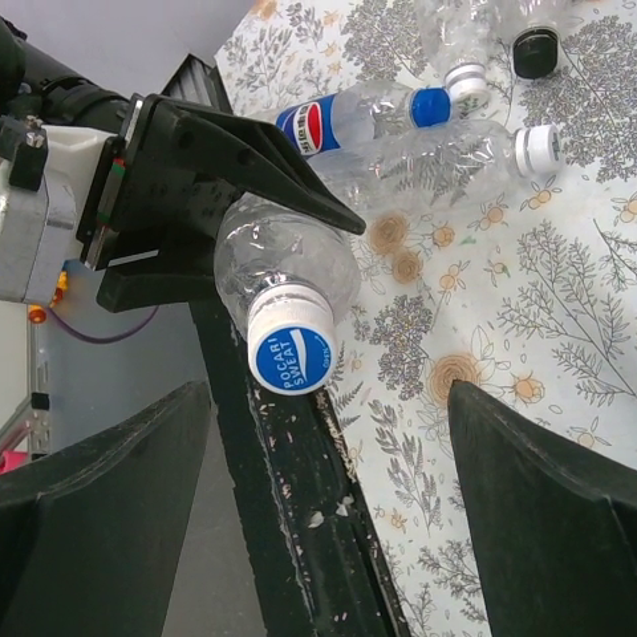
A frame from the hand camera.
If the arm must stay on the far side of the dark cap seen at (538, 45) from the blue-labelled bottle seen at (373, 109), which side of the dark cap seen at (538, 45) should it be on, left or right?
right

Looking through the camera, which side of the blue-labelled bottle seen at (373, 109) does the dark cap seen at (538, 45) not sit on, right or left?
left

